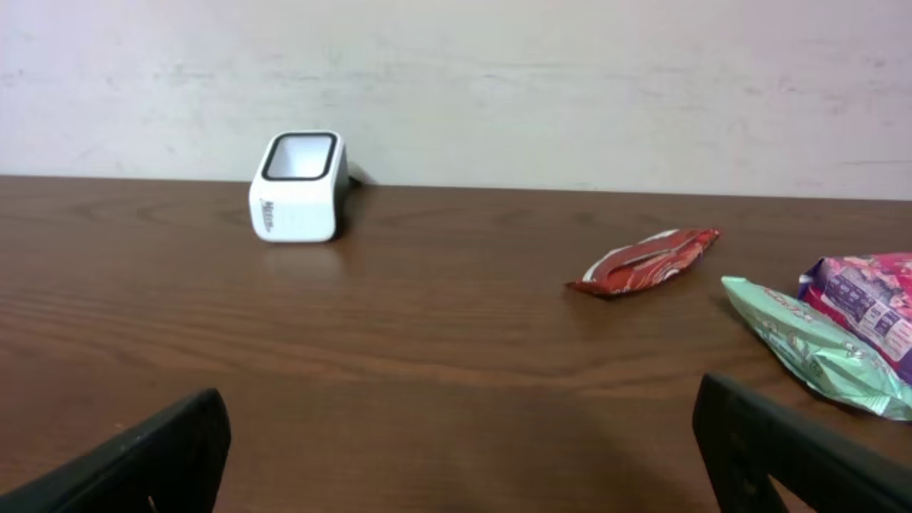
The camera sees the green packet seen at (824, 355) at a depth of 28 centimetres.
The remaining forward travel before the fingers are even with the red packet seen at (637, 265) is 29 centimetres.
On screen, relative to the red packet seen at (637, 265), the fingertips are lower.
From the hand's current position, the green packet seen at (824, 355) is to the right.
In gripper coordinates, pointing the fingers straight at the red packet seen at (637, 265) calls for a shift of 16 centimetres to the right and 11 centimetres down.
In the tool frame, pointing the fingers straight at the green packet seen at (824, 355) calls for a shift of 23 centimetres to the right and 10 centimetres down.
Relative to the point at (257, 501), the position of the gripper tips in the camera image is higher.
